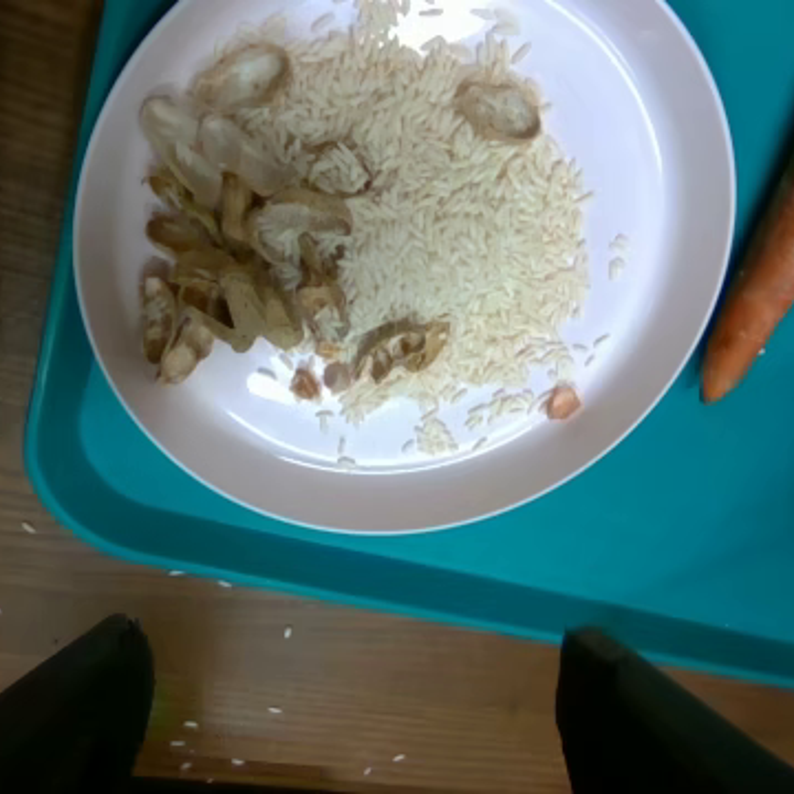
Prompt: If you stood opposite the camera facing the lens, which side is the white plate at 636,120 on, right or left?
Response: Left

Prompt: If the robot grabbed at the view's centre and missed the white plate at 636,120, which way should the next attempt move, left or right?
Response: Right

